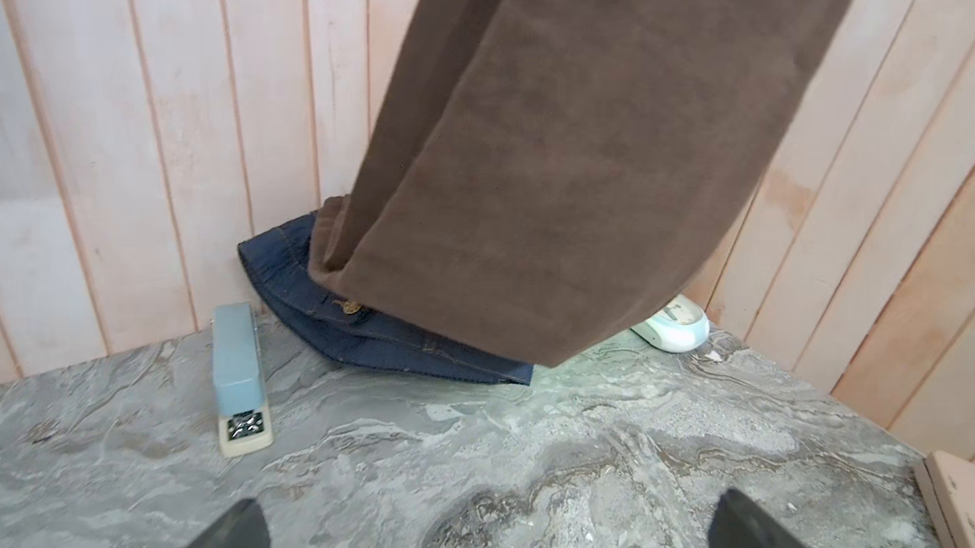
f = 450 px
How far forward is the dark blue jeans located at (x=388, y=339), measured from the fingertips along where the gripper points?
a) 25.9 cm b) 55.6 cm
a)
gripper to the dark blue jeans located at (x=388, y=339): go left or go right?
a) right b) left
b)
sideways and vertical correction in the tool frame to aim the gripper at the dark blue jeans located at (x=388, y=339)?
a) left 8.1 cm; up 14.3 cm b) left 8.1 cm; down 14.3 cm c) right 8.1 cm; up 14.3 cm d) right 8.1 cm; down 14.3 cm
b)
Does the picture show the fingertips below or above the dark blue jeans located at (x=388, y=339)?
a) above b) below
b)
